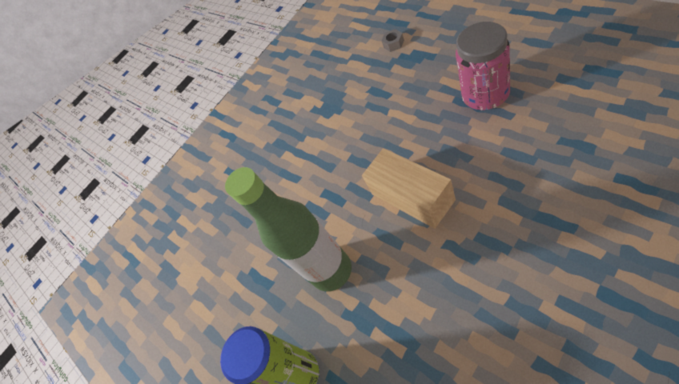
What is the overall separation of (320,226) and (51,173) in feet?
7.88

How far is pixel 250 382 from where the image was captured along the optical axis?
39.1 cm

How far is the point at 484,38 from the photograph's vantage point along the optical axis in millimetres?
534

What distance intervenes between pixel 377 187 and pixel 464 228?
0.12 meters

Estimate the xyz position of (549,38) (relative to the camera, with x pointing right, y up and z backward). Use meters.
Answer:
(0.312, 0.228, -0.634)

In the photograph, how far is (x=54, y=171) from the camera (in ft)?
7.58

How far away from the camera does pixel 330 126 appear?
69.6 cm

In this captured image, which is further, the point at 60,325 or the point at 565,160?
the point at 60,325

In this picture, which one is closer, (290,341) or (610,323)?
(610,323)

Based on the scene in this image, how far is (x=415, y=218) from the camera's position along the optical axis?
1.838 ft

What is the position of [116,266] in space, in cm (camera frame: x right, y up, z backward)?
(-36.7, -12.2, -70.1)

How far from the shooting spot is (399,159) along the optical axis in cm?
55.3

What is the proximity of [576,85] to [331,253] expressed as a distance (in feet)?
1.33

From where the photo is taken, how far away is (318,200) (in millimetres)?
630

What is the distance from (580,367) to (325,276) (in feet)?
0.92

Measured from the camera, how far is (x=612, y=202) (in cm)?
48.9

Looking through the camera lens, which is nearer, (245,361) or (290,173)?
(245,361)
